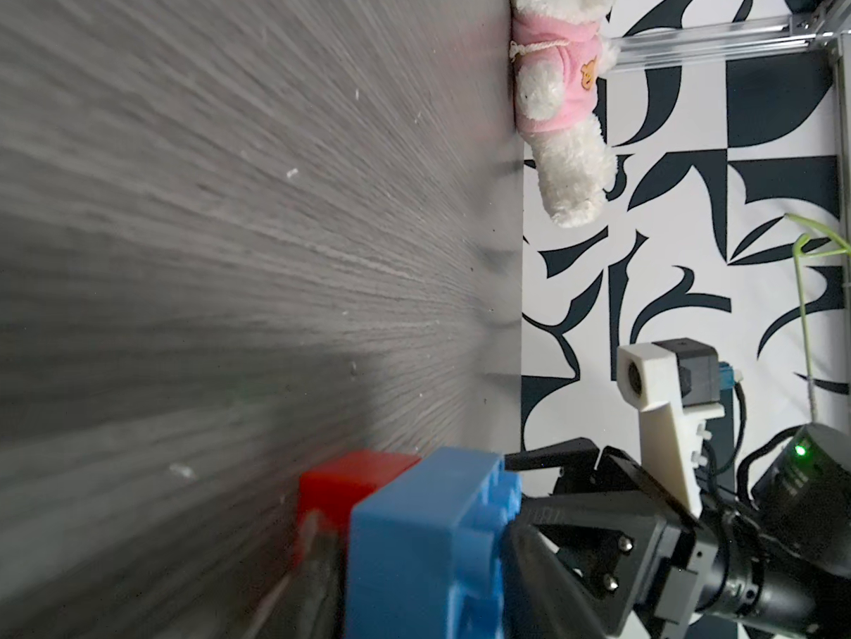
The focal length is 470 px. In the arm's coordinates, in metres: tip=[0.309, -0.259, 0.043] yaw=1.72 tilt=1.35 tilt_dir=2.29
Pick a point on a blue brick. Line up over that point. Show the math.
Blue brick: at (418, 616)
Going straight down, the gripper lands at: (300, 543)
Gap right in the image ≈ -0.023 m (measured in the arm's xy plane; from this camera angle, the point appears right of the landing spot)
Gap up in the image ≈ 0.001 m
Image right, in the arm's axes = (cos(yaw), sin(yaw)) = (cos(1.72), sin(1.72)) = (-0.149, 0.989)
Image up, in the arm's axes = (-sin(yaw), cos(yaw)) = (-0.989, -0.149)
Move = gap right × image right + gap up × image up = -0.023 × (-0.149, 0.989) + 0.001 × (-0.989, -0.149) = (0.002, -0.023) m
Target = tip + move = (0.309, -0.259) + (0.002, -0.023) = (0.311, -0.282) m
Distance to move = √(0.002² + (-0.023)²) = 0.023 m
Lined up before moving (within 0.02 m)? 0.023 ≥ 0.02, so no
